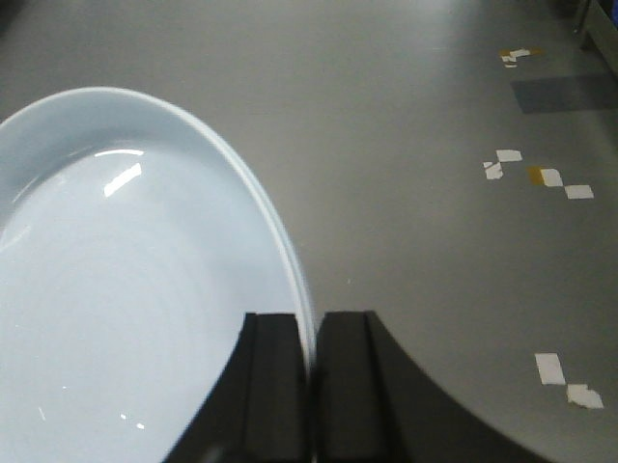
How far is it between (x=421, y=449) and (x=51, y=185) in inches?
6.48

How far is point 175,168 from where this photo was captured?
0.16m

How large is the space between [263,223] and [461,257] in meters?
1.16

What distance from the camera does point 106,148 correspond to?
0.17 meters

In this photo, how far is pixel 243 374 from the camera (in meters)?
0.09

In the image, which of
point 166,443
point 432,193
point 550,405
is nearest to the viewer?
point 166,443

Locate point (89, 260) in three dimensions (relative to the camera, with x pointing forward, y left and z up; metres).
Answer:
(0.174, 0.079, -0.016)

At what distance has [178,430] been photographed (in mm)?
153

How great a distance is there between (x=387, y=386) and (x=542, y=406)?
1200 mm

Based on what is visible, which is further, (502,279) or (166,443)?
(502,279)

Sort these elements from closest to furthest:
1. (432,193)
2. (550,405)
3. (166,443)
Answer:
(166,443)
(550,405)
(432,193)

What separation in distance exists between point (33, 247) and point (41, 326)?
0.03 metres

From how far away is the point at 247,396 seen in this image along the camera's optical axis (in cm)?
8.6

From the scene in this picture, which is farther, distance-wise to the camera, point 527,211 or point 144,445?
point 527,211

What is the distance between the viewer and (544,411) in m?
1.08

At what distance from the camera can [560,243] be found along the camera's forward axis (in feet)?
4.14

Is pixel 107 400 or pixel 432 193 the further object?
pixel 432 193

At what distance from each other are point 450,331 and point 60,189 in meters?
1.10

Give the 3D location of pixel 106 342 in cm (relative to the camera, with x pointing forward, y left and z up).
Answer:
(16.8, 7.0, -4.4)

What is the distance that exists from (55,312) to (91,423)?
0.04 metres

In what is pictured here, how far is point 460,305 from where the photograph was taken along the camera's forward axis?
45.56 inches

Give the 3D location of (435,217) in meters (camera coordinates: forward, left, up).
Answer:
(1.298, -0.345, -0.005)

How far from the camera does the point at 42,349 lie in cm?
17.4
